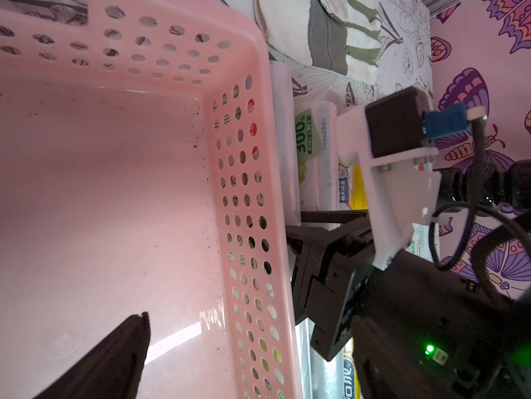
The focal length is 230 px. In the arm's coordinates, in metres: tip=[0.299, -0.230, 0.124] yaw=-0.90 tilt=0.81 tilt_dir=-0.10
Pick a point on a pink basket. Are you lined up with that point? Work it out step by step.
Pink basket: pixel (108, 203)
Spot straight below the gripper: (170, 276)
Error right in the image: about -0.044 m
Error up in the image: about 0.053 m
Image right, in the arm's axes = (cos(yaw), sin(yaw)) = (cos(-0.90), sin(-0.90)) = (0.622, -0.783)
Image up, in the arm's axes = (-sin(yaw), cos(yaw)) = (0.783, 0.622)
Move = error right * image right + error up * image up = -0.044 * (0.622, -0.783) + 0.053 * (0.783, 0.622) = (0.014, 0.067) m
Target = tip + move = (0.299, -0.230) + (0.014, 0.067) = (0.313, -0.163) m
Length of the move = sqrt(0.014^2 + 0.067^2) = 0.068 m
Lined up (within 0.02 m)? 0.068 >= 0.02, so no
